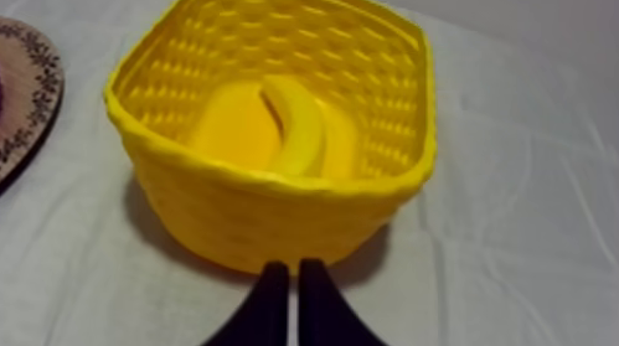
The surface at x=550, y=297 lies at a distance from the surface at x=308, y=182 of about 9.7 in.
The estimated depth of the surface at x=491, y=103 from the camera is 19.8 in.
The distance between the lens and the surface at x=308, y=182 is 8.1 in.
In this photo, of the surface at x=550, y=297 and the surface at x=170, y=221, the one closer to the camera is the surface at x=170, y=221.
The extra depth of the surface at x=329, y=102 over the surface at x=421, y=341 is 5.1 in.
